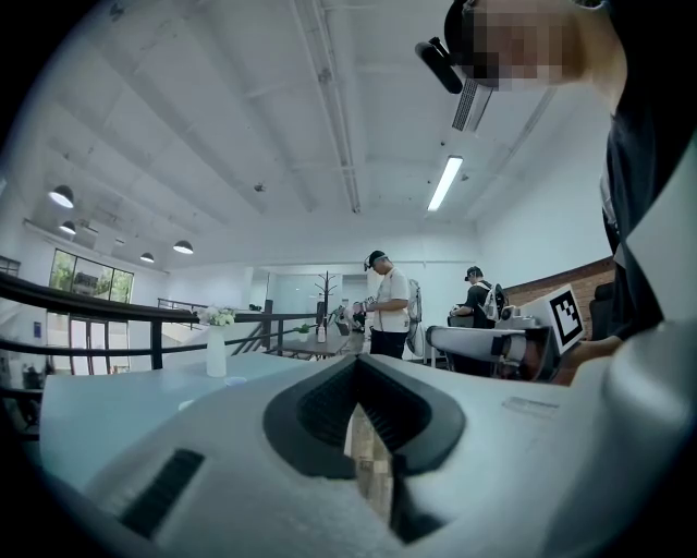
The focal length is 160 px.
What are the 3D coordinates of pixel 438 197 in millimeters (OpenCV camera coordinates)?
(1361, -1310, 2351)

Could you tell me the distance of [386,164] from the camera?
2461mm

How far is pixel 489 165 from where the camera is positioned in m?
1.98

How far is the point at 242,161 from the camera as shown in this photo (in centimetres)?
231.8

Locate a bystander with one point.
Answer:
(386,312)

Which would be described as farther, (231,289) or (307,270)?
(307,270)

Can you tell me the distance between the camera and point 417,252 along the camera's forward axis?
352.5 cm

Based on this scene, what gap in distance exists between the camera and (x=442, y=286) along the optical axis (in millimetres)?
3389

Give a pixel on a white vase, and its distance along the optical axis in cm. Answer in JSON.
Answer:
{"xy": [215, 351], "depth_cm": 57.8}

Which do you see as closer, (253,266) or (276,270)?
(253,266)

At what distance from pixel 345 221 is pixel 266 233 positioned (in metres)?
2.14

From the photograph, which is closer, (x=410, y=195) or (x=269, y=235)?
(x=410, y=195)

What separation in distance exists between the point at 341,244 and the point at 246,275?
8.768 ft

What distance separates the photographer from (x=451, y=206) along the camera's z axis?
126.31 inches

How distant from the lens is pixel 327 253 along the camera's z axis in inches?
146.25

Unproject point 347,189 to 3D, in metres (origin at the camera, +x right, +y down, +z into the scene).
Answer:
(-0.131, -1.764, 3.012)

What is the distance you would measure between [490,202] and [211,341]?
15.211ft

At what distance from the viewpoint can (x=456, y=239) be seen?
348.8cm

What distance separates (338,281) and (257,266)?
232.3cm
